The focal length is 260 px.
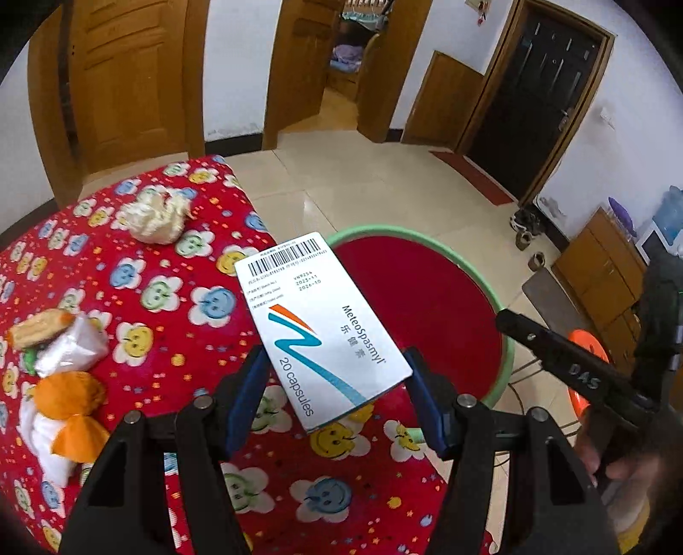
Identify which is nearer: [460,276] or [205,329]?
[205,329]

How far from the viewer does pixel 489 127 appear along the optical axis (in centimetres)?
186.5

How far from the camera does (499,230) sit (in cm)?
145.0

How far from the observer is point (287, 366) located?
10.0 cm

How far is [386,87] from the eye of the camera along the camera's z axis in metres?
1.512

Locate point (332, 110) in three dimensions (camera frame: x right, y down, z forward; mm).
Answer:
(-53, -1663, 2152)

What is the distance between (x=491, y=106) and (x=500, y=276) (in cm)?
182.8

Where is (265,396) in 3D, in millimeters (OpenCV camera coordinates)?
(-47, 74, 155)

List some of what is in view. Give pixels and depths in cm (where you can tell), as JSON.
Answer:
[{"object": "white medicine box", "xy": [318, 325], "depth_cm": 11.0}, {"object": "crumpled tissue", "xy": [156, 218], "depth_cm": 18.2}, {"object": "orange-and-white wrapper", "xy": [64, 410]}, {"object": "red flowered cloth", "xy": [141, 299], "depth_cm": 17.2}]

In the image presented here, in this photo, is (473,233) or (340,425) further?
(473,233)

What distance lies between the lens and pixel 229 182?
0.285 m

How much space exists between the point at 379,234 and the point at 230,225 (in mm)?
172

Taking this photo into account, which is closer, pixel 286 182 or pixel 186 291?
pixel 186 291

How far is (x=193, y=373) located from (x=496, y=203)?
7.020 ft

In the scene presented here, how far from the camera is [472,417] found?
66 mm

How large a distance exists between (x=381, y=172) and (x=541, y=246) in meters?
1.317

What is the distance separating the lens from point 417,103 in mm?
1626

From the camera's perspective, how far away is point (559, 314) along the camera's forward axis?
42.85 inches
